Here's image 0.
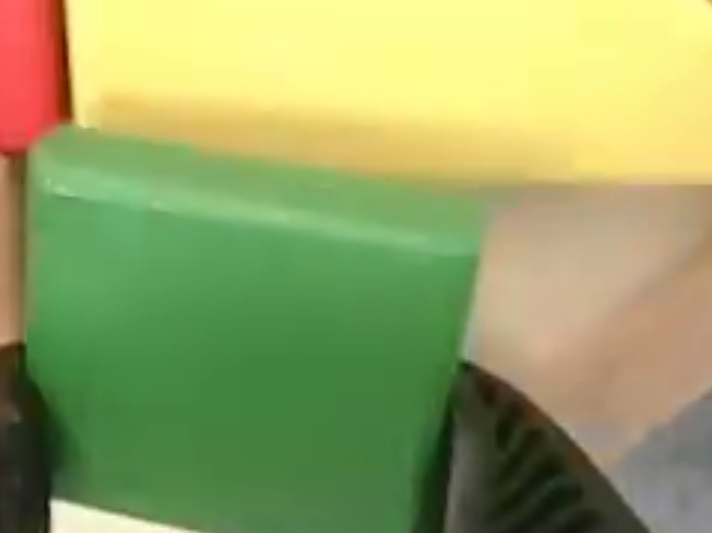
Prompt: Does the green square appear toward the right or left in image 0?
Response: left

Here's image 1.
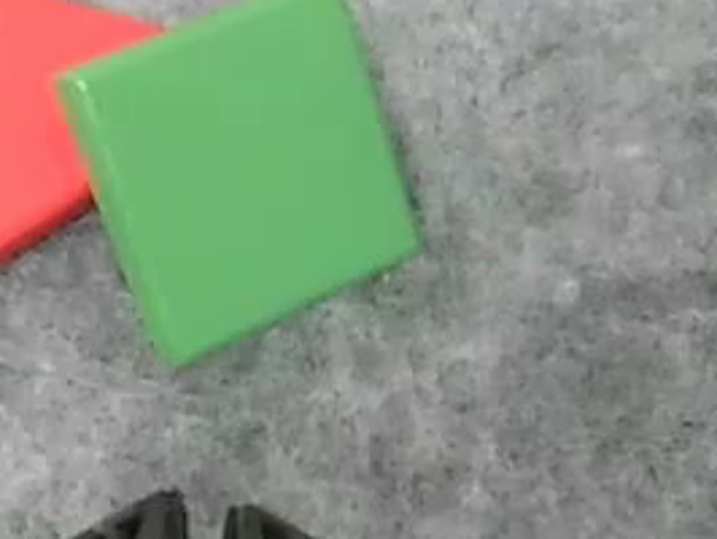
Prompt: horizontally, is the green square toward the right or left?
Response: left

